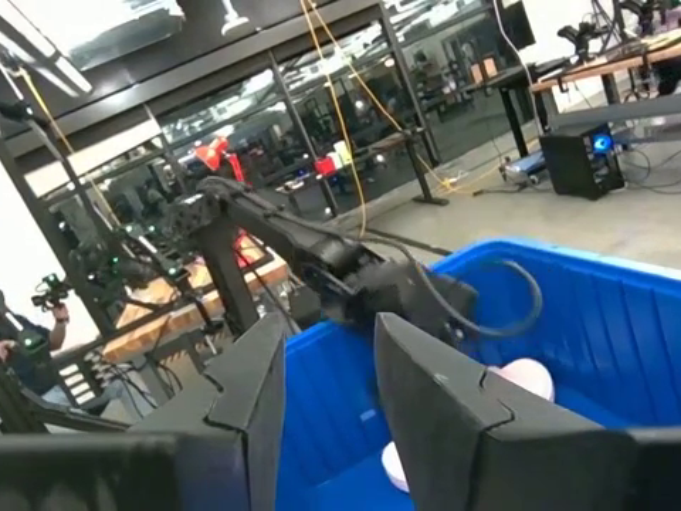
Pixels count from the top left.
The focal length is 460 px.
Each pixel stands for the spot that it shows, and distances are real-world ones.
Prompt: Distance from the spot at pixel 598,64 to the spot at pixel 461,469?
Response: Approximately 3.97 metres.

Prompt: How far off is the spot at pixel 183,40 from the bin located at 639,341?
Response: Approximately 5.35 metres.

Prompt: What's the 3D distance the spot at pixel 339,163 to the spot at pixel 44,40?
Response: Approximately 2.70 metres.

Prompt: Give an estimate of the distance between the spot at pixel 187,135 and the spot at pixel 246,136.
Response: Approximately 0.66 metres.

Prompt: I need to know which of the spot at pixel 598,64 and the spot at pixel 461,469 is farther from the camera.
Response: The spot at pixel 598,64.

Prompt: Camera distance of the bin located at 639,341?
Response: Approximately 0.47 metres.

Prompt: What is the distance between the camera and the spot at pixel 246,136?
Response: Approximately 5.13 metres.

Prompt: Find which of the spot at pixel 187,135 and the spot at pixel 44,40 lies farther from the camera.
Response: The spot at pixel 187,135.

